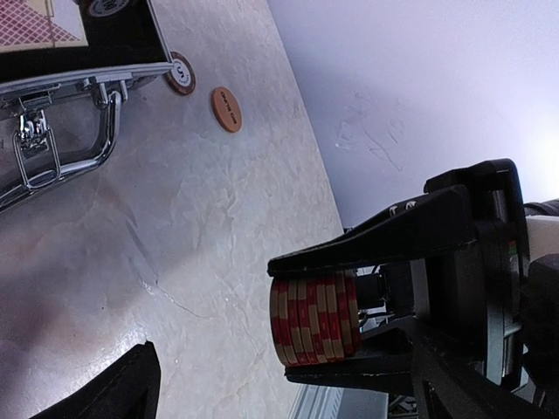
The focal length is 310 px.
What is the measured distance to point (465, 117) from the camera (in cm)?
54.9

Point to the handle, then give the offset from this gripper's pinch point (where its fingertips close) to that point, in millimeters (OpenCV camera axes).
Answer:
(110, 131), offset (-87, -90, 42)

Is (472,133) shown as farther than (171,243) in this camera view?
Yes

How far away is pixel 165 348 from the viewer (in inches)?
6.27

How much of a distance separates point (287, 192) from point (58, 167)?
30.4 cm

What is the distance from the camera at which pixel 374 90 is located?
23.25 inches

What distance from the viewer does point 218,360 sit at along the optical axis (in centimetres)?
20.0

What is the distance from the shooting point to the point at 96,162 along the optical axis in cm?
13.4

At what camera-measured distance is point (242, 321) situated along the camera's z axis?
238 millimetres

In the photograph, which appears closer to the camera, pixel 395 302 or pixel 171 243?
pixel 171 243

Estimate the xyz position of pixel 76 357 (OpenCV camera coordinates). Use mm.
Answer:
(-93, 67, 108)

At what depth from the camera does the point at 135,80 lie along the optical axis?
0.533 feet

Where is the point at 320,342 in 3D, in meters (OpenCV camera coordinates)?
(0.014, 0.047, 0.101)

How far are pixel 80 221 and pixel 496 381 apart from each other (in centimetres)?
19.6

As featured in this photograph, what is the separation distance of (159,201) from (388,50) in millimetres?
573

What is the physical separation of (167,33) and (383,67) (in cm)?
48.6

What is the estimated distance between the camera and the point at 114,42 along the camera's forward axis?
13.2cm

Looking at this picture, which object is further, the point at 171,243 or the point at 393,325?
the point at 171,243
